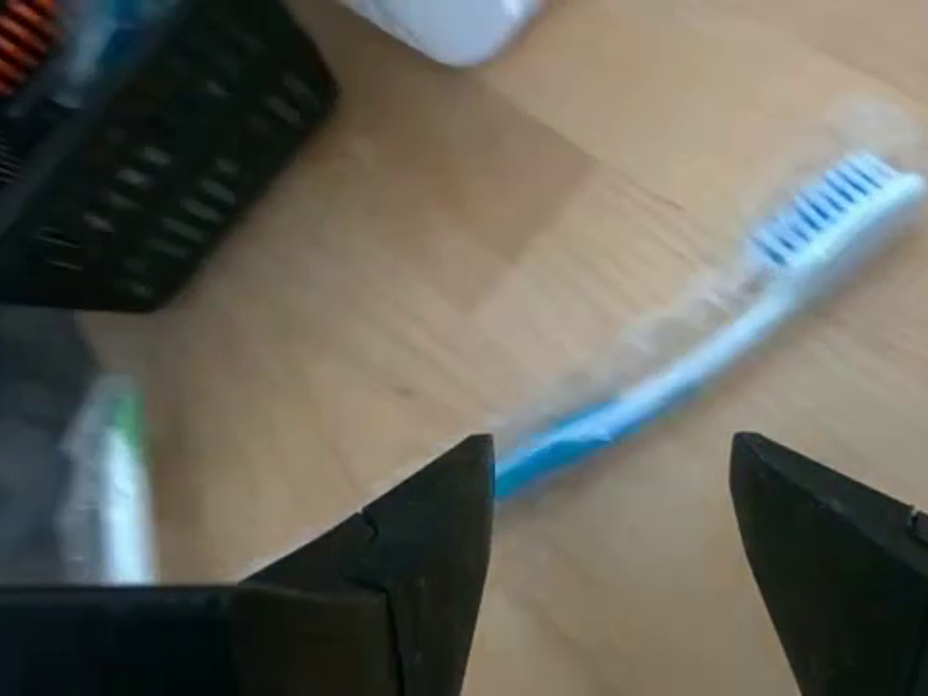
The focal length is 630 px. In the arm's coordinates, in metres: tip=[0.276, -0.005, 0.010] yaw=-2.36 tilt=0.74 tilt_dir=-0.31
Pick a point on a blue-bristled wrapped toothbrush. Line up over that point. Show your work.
Blue-bristled wrapped toothbrush: pixel (722, 319)
Where the gripper would land: (637, 466)
Offset right in the image ≈ 0.018 m
Offset up in the image ≈ 0.028 m
Image right, in the arm's axes = (cos(yaw), sin(yaw)) = (cos(-2.36), sin(-2.36)) = (-0.710, -0.704)
Image up, in the arm's axes = (-sin(yaw), cos(yaw)) = (0.704, -0.710)
Move = offset right × image right + offset up × image up = 0.018 × (-0.710, -0.704) + 0.028 × (0.704, -0.710) = (0.007, -0.033) m
New position = tip + move = (0.276, -0.005) + (0.007, -0.033) = (0.283, -0.038) m
Distance to move = √(0.007² + (-0.033)²) = 0.034 m
Lined up before moving (within 0.02 m)? 0.034 ≥ 0.02, so no
